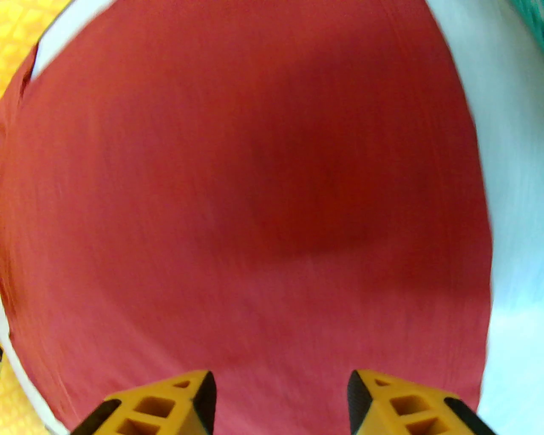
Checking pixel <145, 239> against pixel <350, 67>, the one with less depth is pixel <350, 67>.
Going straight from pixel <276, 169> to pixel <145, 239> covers 9 centimetres.
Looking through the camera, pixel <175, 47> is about 14 centimetres away.
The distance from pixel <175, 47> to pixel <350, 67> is 10 centimetres.
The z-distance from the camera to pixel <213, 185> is 14 centimetres.
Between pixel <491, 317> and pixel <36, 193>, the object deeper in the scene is pixel <36, 193>.
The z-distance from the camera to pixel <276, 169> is 13 centimetres.
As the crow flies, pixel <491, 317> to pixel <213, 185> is 16 centimetres.
